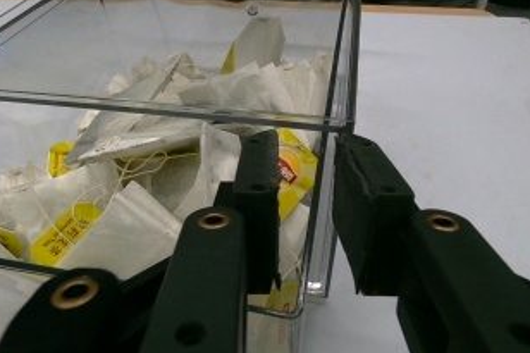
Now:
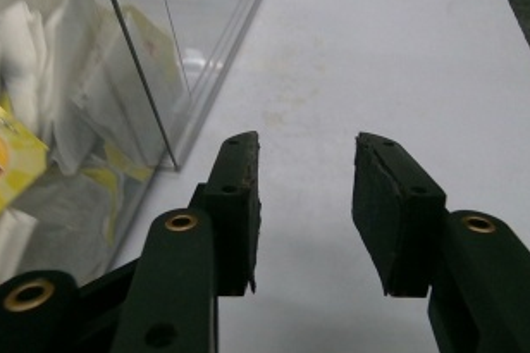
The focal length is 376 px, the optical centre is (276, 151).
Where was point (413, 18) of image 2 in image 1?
[498, 117]
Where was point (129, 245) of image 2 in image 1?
out of view
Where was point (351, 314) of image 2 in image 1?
out of view
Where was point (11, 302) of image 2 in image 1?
on the gripper
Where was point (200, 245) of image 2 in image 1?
on the gripper
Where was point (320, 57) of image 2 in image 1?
[423, 162]
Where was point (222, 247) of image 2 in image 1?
on the gripper
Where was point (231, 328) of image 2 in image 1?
out of view
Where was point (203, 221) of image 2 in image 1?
on the gripper
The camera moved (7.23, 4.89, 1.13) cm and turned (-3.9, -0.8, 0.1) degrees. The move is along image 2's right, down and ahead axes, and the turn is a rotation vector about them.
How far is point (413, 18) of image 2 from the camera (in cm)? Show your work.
In image 1: (498, 117)
Lens distortion: small
Corrected for the turn = (498, 117) rotated by (3.9, 0.8, -0.1) degrees = (507, 90)
Parallax in x = 507 - 413 = 94 px
Pixels from centre = 507 - 276 = 231 px
Depth = (focal length · move right - pixels from centre · move ahead) / parallax = (376 · 7.23 - 231 · 1.13) / 94 = (2718.48 - 261.03) / 94 = 2457.45 / 94 = 26.1 cm
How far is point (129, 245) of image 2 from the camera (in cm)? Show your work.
In image 1: out of view, so can't triangulate
Estimated depth ≈ 15.4 cm
